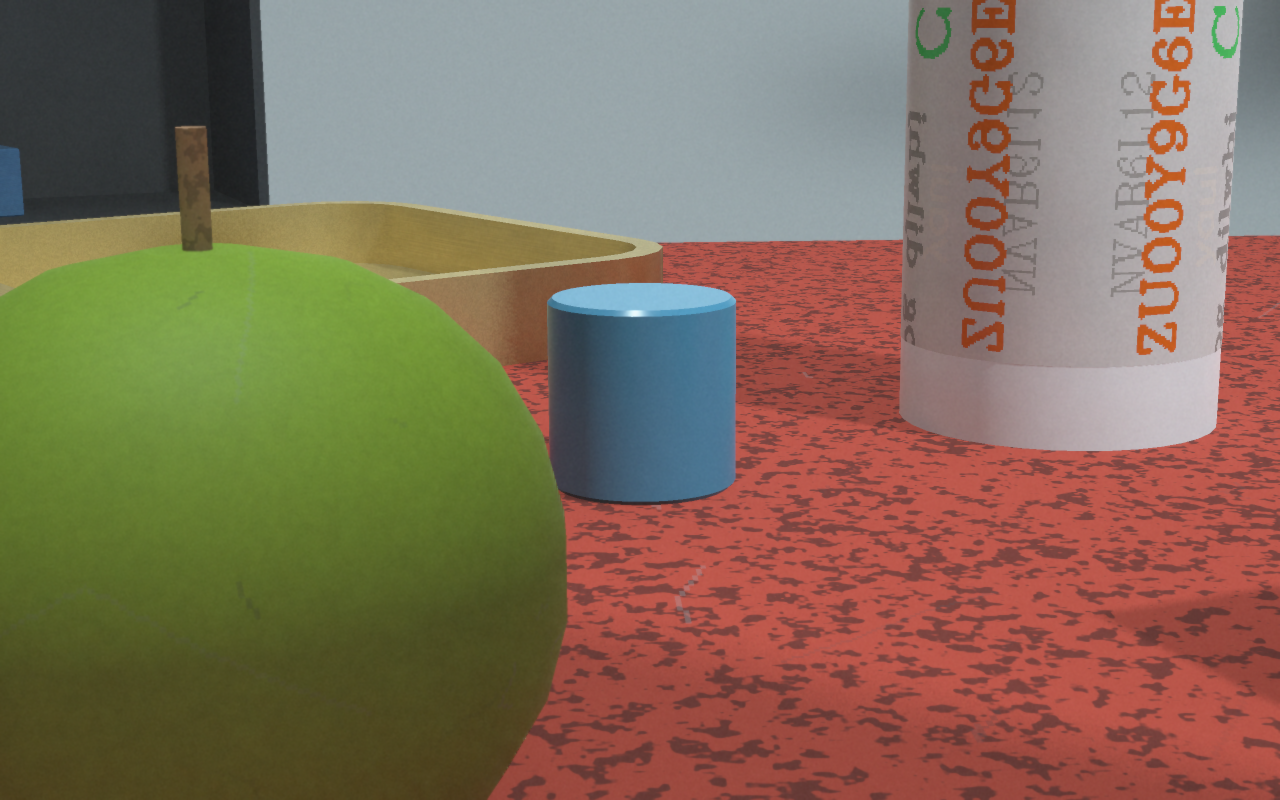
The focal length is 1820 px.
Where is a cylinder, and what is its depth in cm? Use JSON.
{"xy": [642, 392], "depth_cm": 28.0}
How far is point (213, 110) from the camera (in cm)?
146.3
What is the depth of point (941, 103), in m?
0.320
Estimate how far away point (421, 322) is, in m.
0.149
